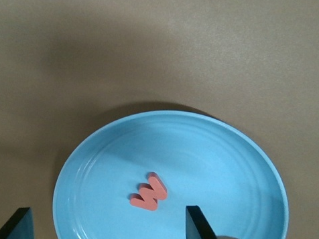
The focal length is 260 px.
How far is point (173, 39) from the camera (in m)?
0.202
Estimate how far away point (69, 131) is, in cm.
23.2
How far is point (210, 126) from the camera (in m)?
0.201
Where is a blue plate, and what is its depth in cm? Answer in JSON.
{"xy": [205, 154], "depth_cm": 21.8}
